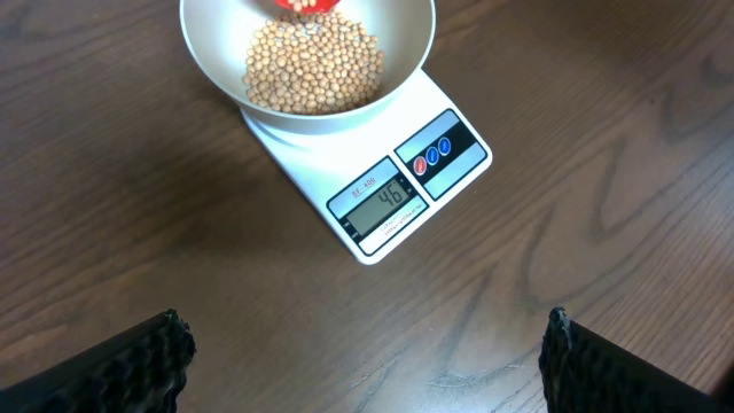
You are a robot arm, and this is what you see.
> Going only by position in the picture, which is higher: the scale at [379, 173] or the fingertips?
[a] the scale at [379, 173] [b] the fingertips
[a]
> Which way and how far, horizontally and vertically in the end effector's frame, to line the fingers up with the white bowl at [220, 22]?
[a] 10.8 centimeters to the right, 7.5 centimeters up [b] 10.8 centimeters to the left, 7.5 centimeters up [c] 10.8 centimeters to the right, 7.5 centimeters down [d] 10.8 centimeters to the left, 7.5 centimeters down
[b]
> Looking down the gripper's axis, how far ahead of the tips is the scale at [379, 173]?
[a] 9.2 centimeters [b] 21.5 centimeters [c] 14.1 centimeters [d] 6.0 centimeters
[b]
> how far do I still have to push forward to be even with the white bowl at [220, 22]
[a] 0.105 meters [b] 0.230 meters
[b]
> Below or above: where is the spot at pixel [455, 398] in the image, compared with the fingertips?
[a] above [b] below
[b]
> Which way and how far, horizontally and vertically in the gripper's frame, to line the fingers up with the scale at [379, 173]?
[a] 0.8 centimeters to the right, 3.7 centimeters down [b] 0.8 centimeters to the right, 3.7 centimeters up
[a]
